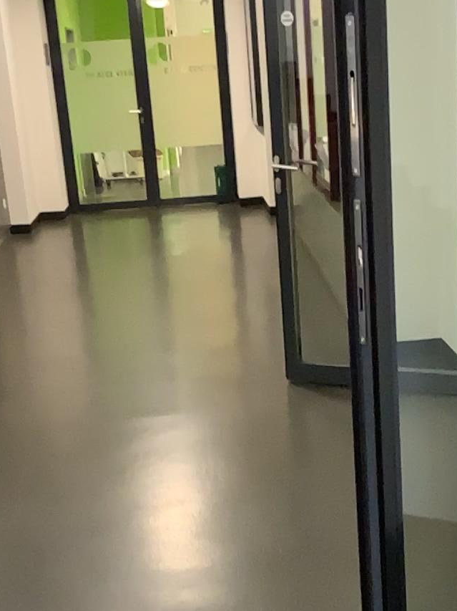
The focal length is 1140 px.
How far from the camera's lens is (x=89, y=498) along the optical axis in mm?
4220

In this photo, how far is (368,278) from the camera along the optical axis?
249 centimetres

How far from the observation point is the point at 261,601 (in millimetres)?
3298

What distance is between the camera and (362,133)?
2429 millimetres

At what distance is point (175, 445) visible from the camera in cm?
476

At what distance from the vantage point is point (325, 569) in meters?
3.51

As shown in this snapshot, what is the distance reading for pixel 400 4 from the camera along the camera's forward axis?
4711mm

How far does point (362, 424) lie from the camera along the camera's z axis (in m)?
2.56
